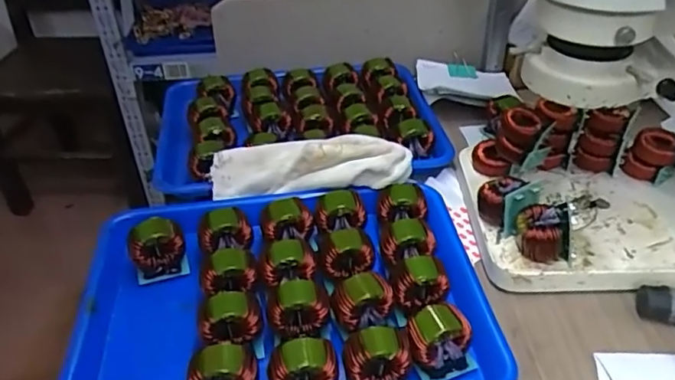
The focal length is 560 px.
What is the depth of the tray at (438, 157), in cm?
68.8
